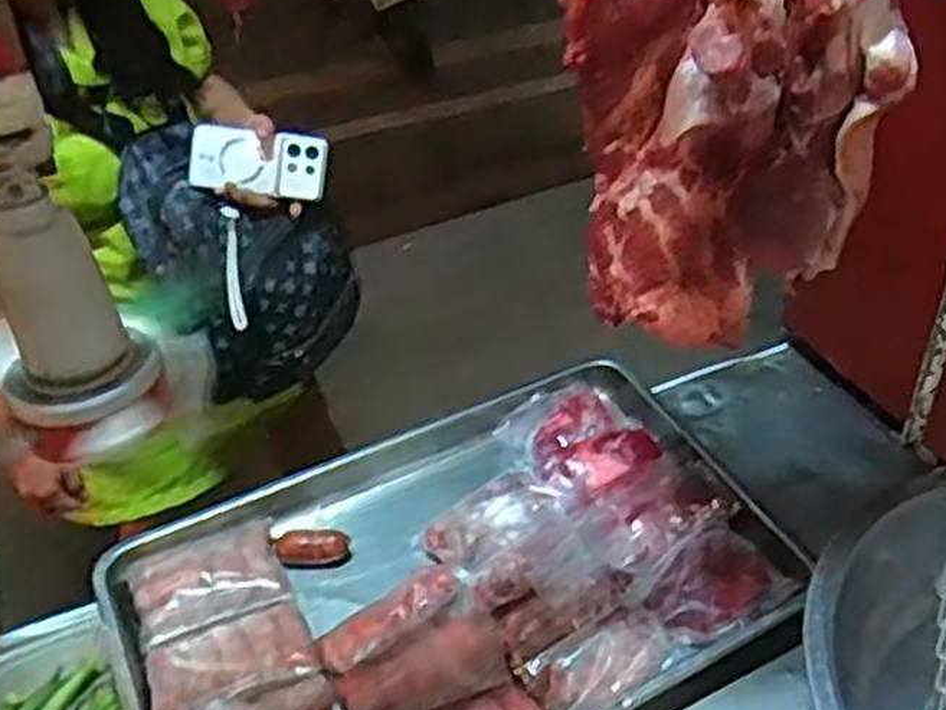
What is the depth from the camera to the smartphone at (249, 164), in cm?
115.1
